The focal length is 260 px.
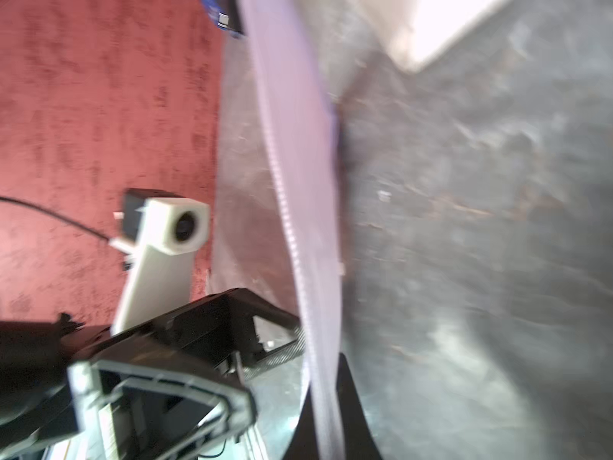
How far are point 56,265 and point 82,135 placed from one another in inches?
10.11

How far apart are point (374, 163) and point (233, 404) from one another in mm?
132

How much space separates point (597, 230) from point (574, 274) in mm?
13

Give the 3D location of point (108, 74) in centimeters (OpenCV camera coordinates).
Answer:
(-38.9, -28.7, 53.6)

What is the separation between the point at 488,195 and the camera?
3.52 inches

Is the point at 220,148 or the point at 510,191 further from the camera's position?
the point at 220,148

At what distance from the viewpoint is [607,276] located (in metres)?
0.063

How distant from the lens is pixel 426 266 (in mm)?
114

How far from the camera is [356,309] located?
0.157 meters

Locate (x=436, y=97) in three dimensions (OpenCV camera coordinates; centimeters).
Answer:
(5.7, -5.4, 10.8)

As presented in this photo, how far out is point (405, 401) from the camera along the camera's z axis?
0.125 meters

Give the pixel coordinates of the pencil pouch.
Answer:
(297, 159)

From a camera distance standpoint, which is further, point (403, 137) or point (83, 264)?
point (83, 264)

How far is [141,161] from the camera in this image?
0.595 m

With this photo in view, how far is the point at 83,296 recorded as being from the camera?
0.613 meters

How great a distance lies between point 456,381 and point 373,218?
80 mm

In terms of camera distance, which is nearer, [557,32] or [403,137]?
[557,32]

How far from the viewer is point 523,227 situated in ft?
0.262
